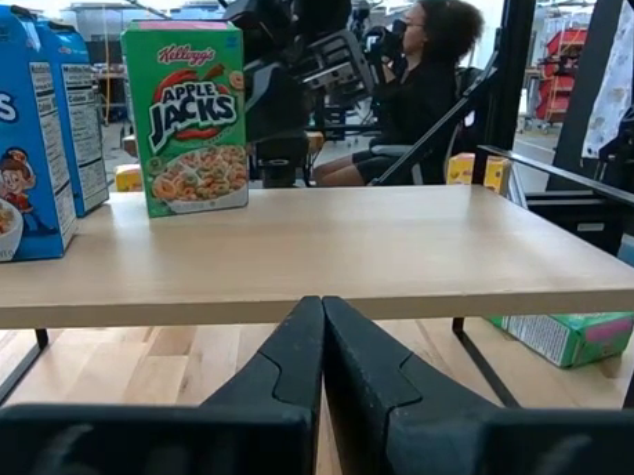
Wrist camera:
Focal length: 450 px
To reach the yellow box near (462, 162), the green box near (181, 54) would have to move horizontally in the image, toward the right.
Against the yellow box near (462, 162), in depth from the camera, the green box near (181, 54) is closer.
